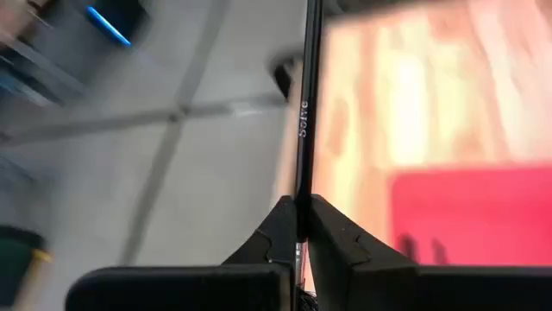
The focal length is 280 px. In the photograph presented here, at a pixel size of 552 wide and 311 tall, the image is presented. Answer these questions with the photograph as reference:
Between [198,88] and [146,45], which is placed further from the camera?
[146,45]

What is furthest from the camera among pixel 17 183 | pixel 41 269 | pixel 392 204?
pixel 17 183

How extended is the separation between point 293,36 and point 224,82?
1.988ft

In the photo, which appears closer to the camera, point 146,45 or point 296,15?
point 296,15

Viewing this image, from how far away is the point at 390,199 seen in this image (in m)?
0.36

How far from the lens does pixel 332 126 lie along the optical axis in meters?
0.45

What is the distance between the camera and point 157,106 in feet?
7.75

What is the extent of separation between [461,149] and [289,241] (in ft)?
1.21

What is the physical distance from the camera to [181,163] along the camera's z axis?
1.91m

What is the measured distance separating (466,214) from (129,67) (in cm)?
332.2

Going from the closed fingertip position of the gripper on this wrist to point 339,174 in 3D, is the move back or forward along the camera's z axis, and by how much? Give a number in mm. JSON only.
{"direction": "forward", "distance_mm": 298}

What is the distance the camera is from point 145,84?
8.630ft

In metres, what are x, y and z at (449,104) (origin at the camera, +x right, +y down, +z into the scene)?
(0.239, -0.075, 0.385)

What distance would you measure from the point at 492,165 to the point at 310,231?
343mm

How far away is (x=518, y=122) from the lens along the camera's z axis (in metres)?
0.34

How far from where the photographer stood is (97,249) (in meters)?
1.89

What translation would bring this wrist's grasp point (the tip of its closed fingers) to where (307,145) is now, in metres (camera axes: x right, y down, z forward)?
(0.000, -0.024, -0.011)

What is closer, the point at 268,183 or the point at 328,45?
the point at 328,45

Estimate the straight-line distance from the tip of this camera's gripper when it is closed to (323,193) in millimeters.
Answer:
303

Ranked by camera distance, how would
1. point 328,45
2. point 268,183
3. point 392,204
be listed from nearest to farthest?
point 392,204, point 328,45, point 268,183

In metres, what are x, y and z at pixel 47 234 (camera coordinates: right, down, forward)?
(-1.841, 0.610, 2.211)

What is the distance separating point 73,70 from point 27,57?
1.605ft

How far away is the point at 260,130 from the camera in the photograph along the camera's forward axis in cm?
173.4

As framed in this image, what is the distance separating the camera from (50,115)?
325.6cm

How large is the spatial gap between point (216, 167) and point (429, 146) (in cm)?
150.8

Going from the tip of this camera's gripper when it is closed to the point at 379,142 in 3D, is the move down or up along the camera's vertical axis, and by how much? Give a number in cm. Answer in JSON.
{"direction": "up", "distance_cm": 4.2}

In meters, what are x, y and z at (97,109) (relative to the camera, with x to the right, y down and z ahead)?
(-1.840, -0.498, 2.818)
